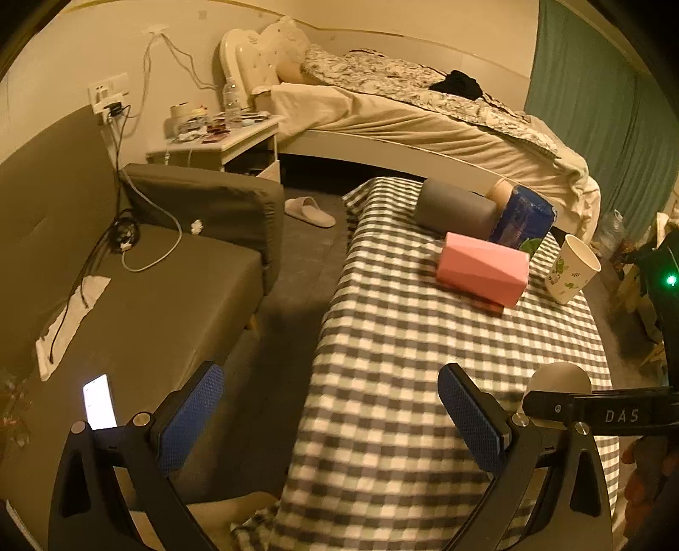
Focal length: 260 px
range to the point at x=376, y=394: 187 millimetres
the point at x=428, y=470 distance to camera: 146 millimetres
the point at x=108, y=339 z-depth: 395 millimetres
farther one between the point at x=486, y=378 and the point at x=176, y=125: the point at x=176, y=125
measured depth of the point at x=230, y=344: 565 millimetres
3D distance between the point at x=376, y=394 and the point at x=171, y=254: 600 millimetres
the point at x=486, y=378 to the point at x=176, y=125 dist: 1098 millimetres
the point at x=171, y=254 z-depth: 565 millimetres
